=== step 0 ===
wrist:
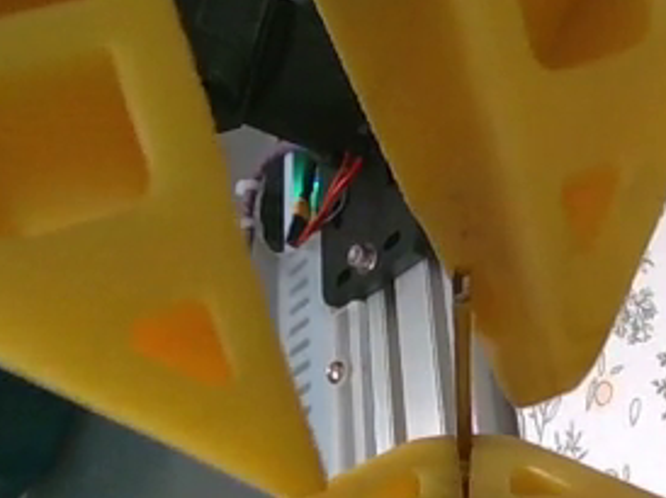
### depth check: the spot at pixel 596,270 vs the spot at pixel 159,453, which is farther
The spot at pixel 159,453.

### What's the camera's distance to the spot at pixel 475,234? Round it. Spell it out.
Three inches.

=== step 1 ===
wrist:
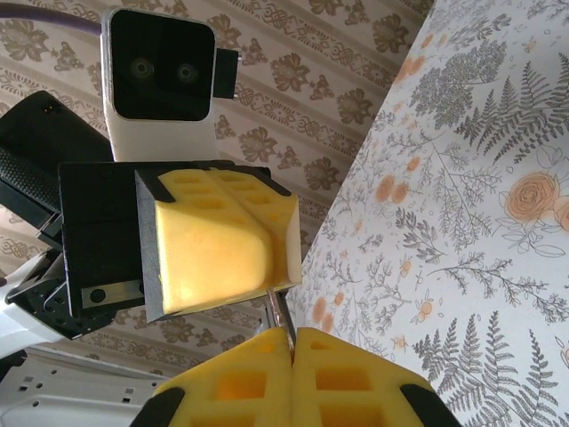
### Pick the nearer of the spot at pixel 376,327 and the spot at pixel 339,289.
The spot at pixel 376,327.

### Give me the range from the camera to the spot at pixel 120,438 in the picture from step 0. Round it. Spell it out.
Twenty-four inches.

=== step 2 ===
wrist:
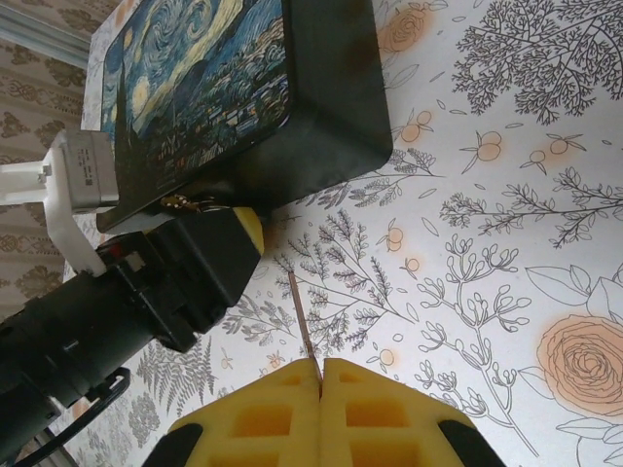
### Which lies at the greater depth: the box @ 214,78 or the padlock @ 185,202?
The padlock.

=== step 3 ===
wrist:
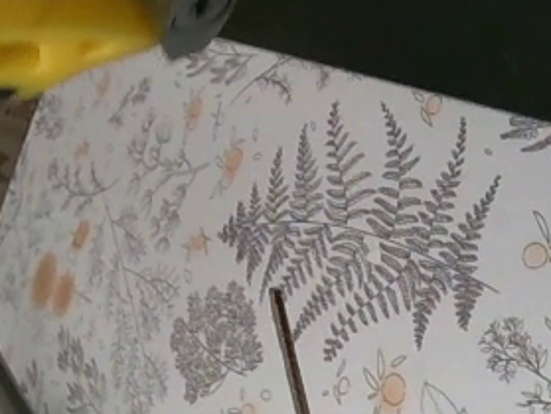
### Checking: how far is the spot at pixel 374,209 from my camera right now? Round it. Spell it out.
Eleven inches.

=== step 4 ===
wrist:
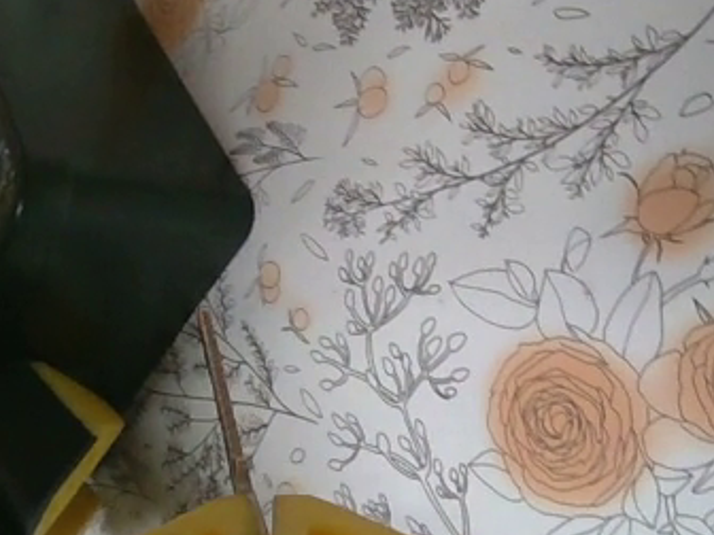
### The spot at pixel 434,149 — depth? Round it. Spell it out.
Nine inches.

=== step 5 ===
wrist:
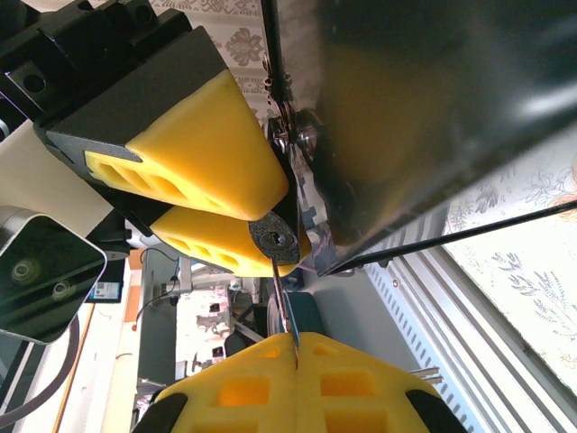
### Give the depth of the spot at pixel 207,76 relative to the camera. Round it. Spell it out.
Four inches.

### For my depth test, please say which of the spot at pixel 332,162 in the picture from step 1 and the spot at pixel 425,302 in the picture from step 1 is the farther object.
The spot at pixel 332,162 in the picture from step 1.

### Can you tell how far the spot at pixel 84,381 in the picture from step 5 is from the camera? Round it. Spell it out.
One hundred sixty-nine inches.

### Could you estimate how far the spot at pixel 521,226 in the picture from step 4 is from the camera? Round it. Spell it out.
Eight inches.

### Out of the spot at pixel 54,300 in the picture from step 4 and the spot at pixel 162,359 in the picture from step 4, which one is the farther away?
The spot at pixel 162,359 in the picture from step 4.

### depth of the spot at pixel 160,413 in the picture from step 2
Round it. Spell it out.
Fifteen inches.

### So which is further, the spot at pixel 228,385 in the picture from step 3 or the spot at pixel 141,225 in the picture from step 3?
The spot at pixel 141,225 in the picture from step 3.

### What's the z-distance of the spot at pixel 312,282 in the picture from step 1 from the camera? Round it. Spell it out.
Twenty-three inches.

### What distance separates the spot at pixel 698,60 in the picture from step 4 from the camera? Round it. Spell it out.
Seven inches.

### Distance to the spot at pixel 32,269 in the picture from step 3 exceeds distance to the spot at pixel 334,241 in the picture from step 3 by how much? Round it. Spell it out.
Ten inches.

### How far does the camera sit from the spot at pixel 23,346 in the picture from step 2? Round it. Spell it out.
Seven inches.

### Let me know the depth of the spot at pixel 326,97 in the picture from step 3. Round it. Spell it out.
Thirteen inches.

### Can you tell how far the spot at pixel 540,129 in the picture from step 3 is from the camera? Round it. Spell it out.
Nine inches.

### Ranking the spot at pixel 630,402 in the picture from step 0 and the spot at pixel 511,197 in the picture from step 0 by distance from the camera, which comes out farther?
The spot at pixel 630,402 in the picture from step 0.

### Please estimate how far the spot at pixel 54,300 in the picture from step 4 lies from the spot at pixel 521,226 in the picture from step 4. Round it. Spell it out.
Five inches.

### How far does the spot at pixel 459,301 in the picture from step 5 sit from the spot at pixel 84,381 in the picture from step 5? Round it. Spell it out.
Two hundred four inches.

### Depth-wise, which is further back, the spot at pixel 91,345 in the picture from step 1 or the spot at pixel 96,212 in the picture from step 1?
The spot at pixel 91,345 in the picture from step 1.

